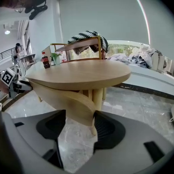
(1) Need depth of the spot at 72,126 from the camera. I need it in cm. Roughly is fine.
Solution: 38cm from the camera.
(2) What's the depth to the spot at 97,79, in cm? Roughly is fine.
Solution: 8cm.
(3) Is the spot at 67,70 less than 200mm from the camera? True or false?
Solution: True
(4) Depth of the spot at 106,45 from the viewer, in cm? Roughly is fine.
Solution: The depth is 46cm.
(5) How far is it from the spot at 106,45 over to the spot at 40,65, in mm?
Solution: I'd say 1829mm.
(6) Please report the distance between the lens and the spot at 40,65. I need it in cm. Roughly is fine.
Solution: It's roughly 116cm from the lens.
